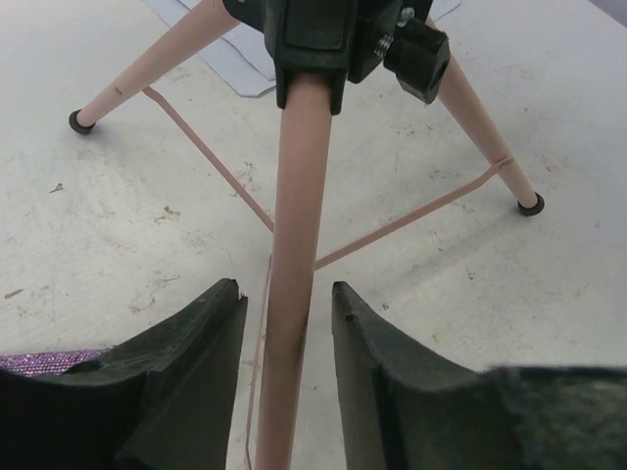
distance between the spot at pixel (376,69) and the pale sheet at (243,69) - 138 millimeters
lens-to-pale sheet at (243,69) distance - 423 millimeters
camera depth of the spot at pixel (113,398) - 49 millimeters
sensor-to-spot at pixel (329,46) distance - 98 millimeters
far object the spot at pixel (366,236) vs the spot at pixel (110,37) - The spot at pixel (110,37)
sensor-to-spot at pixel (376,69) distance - 446 millimeters
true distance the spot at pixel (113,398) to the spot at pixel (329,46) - 84 millimeters
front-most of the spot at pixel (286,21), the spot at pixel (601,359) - The spot at pixel (286,21)
